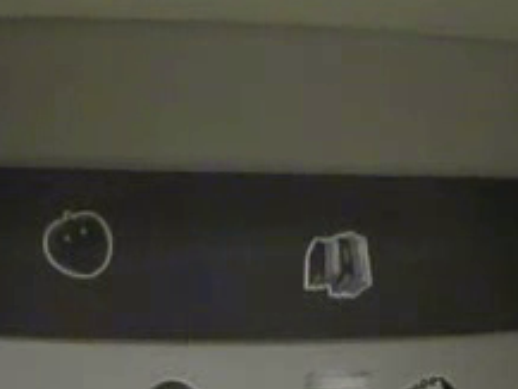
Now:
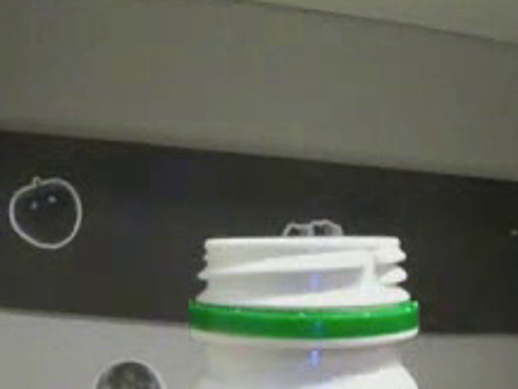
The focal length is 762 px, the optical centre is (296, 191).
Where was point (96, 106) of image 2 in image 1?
[119, 137]
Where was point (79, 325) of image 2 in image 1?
[118, 349]
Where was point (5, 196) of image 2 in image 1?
[39, 232]
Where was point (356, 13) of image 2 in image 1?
[363, 27]
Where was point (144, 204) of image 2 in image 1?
[172, 229]
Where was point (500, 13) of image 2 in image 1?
[503, 17]
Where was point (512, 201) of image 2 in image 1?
out of view
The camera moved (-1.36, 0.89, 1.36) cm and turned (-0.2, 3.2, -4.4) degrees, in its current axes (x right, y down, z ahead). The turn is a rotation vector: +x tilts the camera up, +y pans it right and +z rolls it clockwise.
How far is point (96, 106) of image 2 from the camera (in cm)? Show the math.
Match in image 1: (119, 137)
Lens distortion: too large to triangulate
Depth by eye ≈ 46.6 cm
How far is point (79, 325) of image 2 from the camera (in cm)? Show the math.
Match in image 1: (118, 349)
Lens distortion: too large to triangulate
Depth by eye ≈ 44.9 cm
